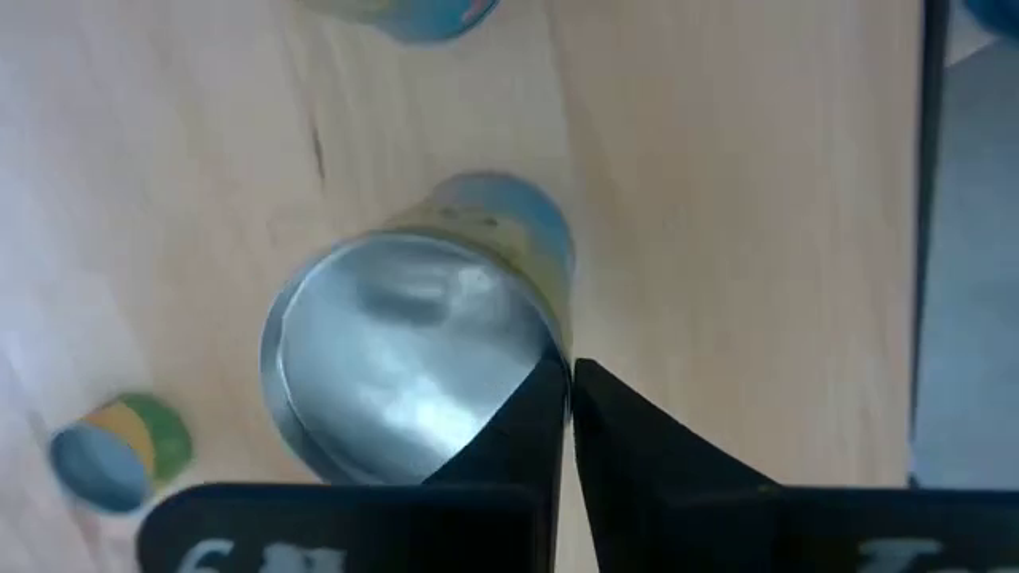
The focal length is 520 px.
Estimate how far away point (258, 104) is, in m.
0.239
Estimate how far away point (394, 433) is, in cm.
12.7
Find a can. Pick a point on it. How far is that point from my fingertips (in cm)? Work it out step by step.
Where the fingertips would meet: at (561, 381), depth ≈ 11.0 cm
Can: at (121, 454), depth ≈ 28.8 cm
Ahead = object depth − fingertip depth = 28.8 − 11.0 = 17.8 cm
Right of the fingertips ≈ -23.2 cm
Down from the fingertips ≈ 7.3 cm
Distance = √(ahead² + right² + down²) = √(17.8² + (-23.2)² + 7.3²) = 30.1 cm
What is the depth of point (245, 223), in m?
0.261
